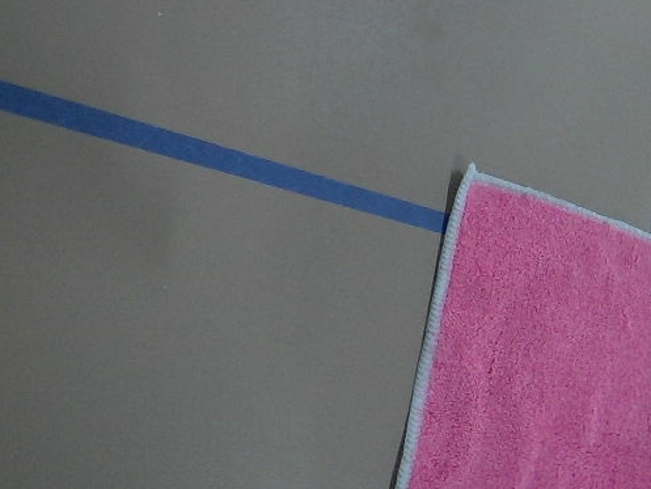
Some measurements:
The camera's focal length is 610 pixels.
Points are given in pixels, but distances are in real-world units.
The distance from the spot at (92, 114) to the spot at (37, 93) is 0.020 m.
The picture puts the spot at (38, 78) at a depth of 0.209 m.
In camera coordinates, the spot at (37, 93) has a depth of 0.209 m.
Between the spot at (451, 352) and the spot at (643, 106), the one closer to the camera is the spot at (451, 352).
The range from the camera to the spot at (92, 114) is 0.218 m.
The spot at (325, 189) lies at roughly 0.264 m from the camera.
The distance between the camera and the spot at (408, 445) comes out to 0.285 m.
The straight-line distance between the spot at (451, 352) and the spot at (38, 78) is 0.213 m.
